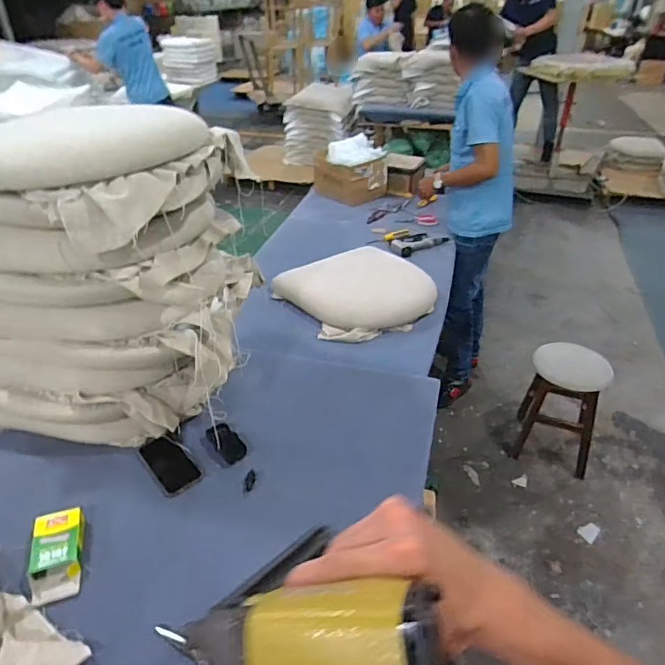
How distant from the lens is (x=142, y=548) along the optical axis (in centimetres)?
89.2

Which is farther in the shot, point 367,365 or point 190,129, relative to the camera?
point 367,365

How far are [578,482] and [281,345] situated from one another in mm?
1368

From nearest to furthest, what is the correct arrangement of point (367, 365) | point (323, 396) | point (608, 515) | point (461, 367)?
point (323, 396) < point (367, 365) < point (608, 515) < point (461, 367)

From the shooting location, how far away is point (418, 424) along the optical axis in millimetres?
1130

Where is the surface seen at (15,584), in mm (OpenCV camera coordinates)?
(-532, 423, 832)

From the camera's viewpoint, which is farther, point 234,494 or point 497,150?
point 497,150

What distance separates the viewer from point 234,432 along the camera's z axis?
3.607ft

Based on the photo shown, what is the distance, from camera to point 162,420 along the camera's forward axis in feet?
3.384

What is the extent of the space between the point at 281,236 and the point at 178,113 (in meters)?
1.122

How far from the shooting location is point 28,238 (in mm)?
866

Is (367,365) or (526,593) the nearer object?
(526,593)

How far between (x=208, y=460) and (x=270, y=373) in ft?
1.019

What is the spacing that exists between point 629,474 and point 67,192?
2153mm

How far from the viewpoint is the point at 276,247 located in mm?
2058

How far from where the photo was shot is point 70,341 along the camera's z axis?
96.3 centimetres

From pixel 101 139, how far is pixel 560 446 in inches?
80.33

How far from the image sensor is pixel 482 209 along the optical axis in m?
2.020

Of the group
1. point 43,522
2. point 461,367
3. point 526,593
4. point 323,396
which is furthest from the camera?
point 461,367

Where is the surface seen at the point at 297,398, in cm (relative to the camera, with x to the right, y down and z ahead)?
(-8.5, 15.8, 119.1)

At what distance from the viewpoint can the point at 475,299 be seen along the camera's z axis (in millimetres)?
2216

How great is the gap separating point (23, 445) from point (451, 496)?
1.496 m

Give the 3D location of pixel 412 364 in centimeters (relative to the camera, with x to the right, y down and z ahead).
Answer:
(21.2, 8.6, 131.7)
